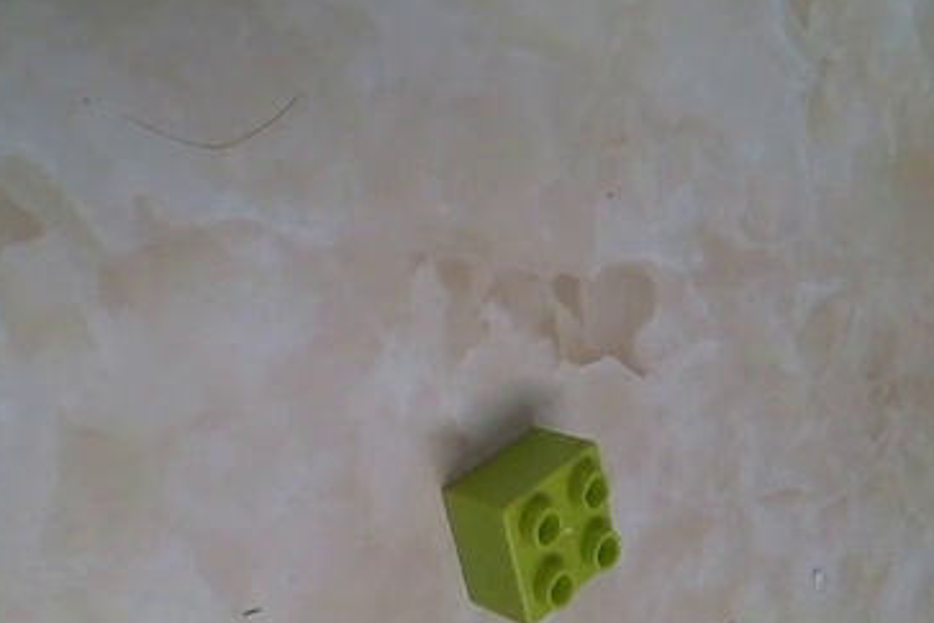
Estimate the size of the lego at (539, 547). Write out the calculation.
Physical size ≈ 3.8 cm
Endpoints: (513, 444), (555, 608)
Apparent size = √((555 - 513)² + (608 - 444)²) = 169 px
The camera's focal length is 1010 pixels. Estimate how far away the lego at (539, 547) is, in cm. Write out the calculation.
Depth = focal length × physical size / apparent size = 1010 × 3.8 / 169 = 22.7 cm
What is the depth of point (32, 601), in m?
0.171
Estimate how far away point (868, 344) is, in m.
0.336
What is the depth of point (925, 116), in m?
0.331
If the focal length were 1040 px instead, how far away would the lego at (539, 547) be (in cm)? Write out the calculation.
Depth = focal length × physical size / apparent size = 1040 × 3.8 / 169 = 23.4 cm
